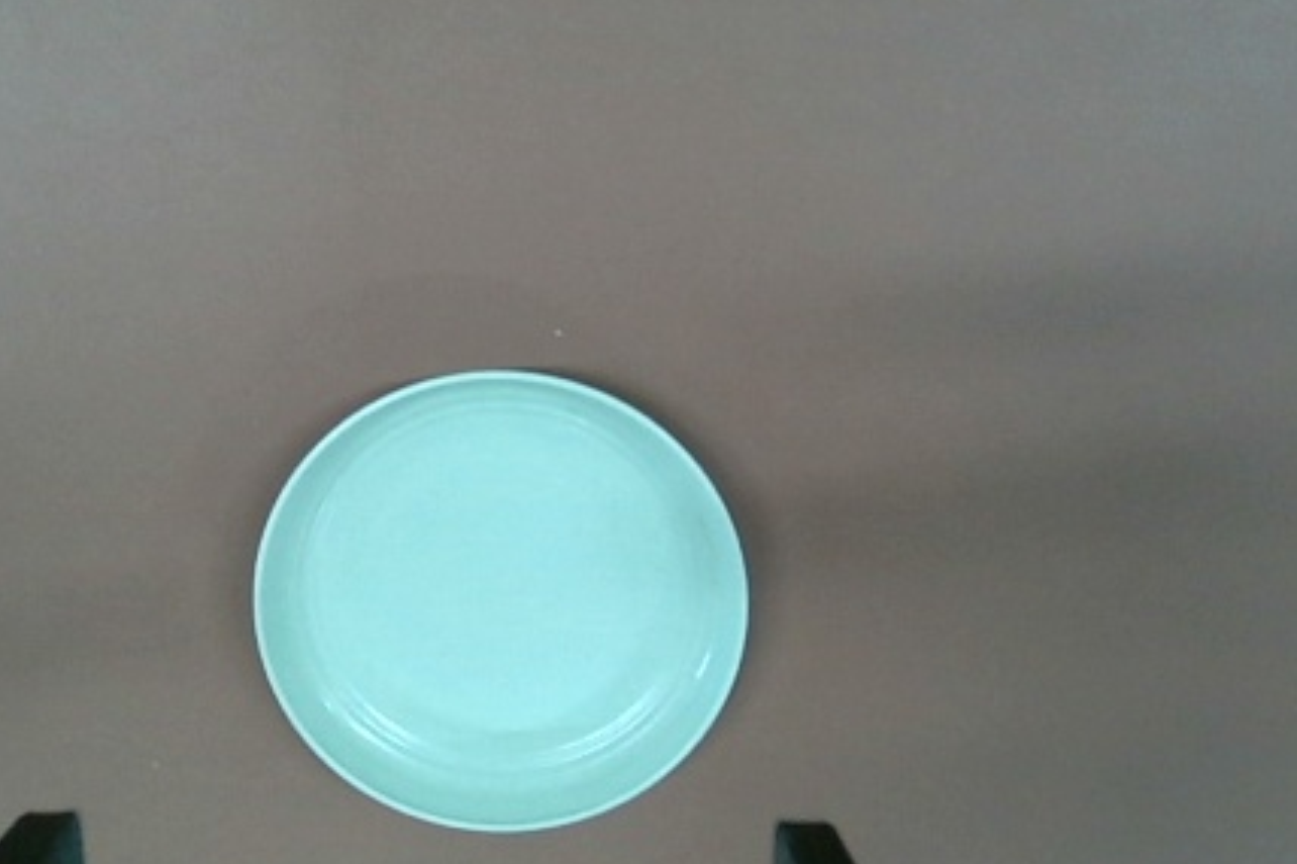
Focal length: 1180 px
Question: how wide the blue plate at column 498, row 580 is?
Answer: Around 20.2 cm.

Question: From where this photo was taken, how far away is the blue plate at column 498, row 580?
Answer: Around 49.1 cm.

